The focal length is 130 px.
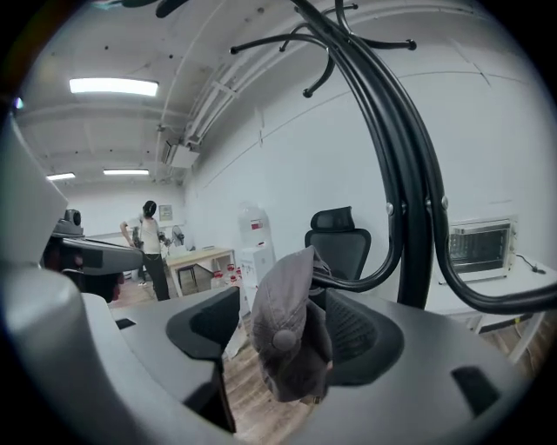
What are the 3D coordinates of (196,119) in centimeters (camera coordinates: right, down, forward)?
(-133.4, -162.7, 151.4)

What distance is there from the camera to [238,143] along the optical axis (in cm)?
183.8

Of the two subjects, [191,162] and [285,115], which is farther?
[191,162]

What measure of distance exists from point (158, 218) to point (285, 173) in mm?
4792

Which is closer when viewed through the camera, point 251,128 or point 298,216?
point 298,216

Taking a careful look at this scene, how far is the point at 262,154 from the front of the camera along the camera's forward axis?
1537mm

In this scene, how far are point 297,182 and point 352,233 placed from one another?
2.434 ft

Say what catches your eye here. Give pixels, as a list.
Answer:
- grey cap (283, 322)
- black coat stand (409, 192)
- toaster oven (479, 248)

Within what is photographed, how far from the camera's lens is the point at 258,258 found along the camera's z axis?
1.420 metres

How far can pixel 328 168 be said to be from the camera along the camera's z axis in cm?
105.7

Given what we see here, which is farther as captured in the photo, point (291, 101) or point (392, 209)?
point (291, 101)

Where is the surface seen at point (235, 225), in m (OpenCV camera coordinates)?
(-0.759, 0.033, 2.082)

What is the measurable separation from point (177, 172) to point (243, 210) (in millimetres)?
4035

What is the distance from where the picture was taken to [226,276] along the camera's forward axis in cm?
166.2

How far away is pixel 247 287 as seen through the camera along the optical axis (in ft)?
5.096

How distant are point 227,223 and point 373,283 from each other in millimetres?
2387

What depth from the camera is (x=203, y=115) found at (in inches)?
57.41

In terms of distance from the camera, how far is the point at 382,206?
0.825 m
